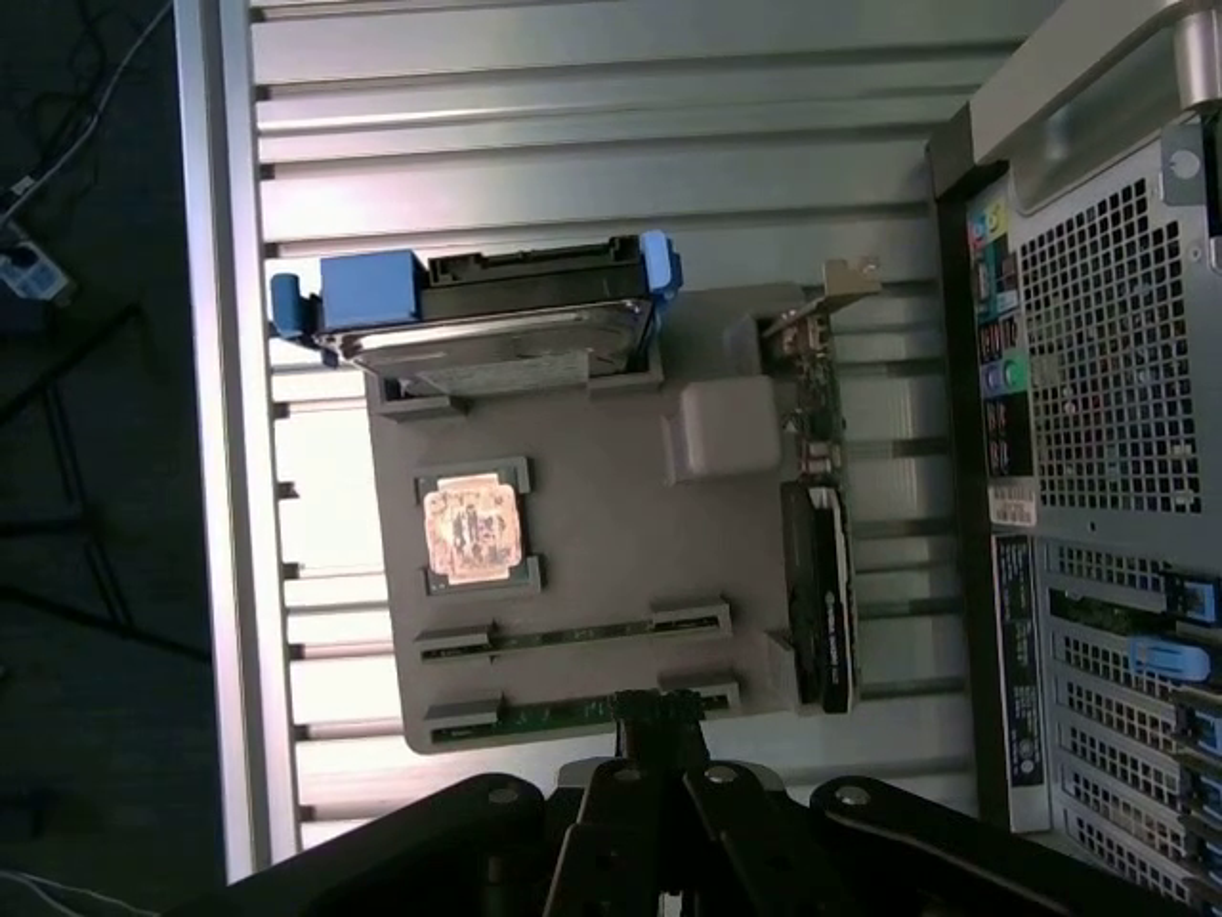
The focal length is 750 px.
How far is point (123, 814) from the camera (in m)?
1.178
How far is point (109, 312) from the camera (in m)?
1.185
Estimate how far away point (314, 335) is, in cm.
21.7
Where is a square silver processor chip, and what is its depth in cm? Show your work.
Pixel: (472, 526)
Opposite edges: (468, 477), (478, 582)
Apparent span = √((478 - 468)² + (582 - 477)²) = 105 px
Actual span ≈ 4.9 cm
Depth = focal length · actual span / apparent span = 750 · 4.9 / 105 = 35.0 cm
